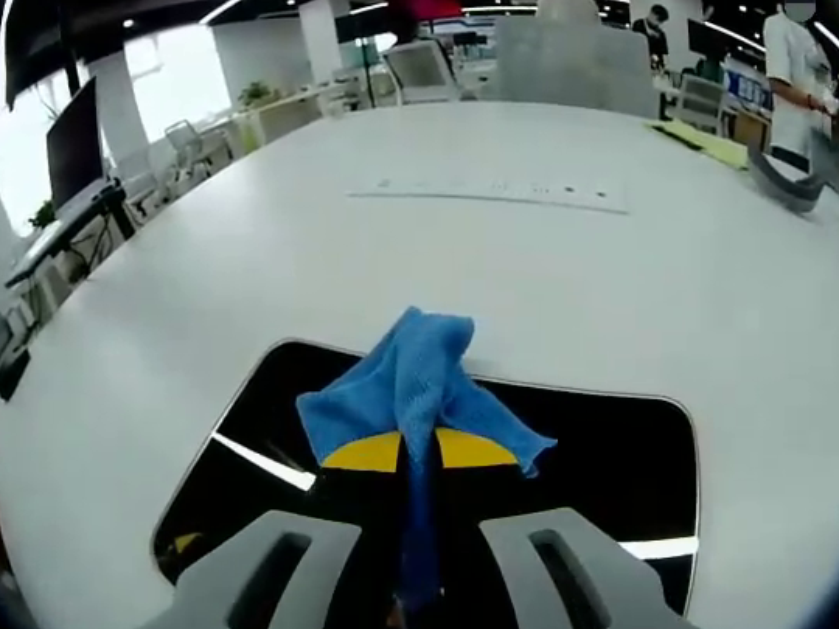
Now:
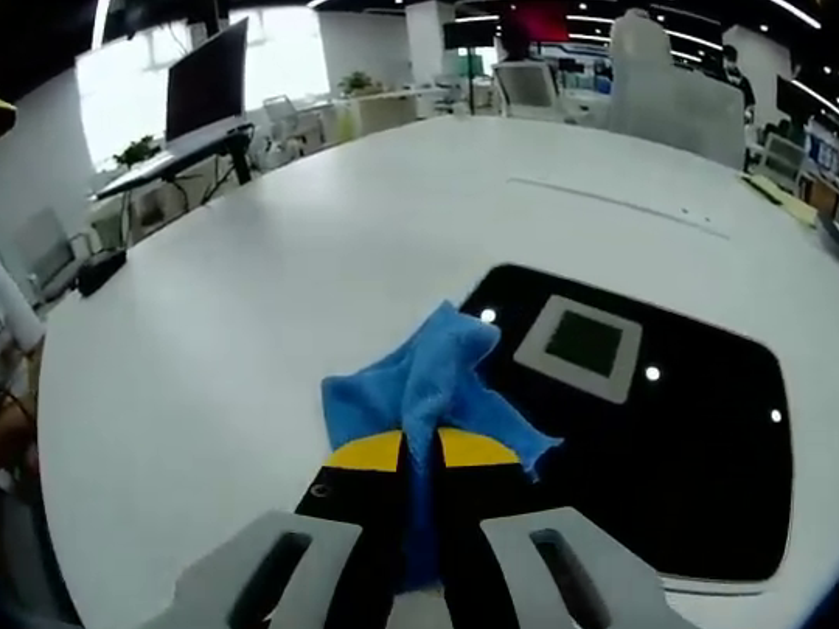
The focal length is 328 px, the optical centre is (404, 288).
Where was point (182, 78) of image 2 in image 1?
[56, 143]
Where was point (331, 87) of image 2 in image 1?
[232, 101]
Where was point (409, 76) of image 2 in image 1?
[309, 76]
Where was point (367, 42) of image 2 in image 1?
[264, 49]
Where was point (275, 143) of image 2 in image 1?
[183, 170]
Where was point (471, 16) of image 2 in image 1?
[366, 5]
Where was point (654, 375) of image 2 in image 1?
hidden
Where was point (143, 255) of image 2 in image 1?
[40, 348]
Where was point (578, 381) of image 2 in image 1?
hidden
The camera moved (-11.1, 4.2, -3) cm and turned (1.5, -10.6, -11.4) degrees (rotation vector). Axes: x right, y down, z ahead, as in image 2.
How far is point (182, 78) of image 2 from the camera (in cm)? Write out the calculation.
Match in image 1: (56, 143)
Lens distortion: too large to triangulate
Depth ~ 54.8 cm
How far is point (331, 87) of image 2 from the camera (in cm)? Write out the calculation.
Match in image 1: (232, 101)
Lens distortion: too large to triangulate
Depth ~ 458.7 cm
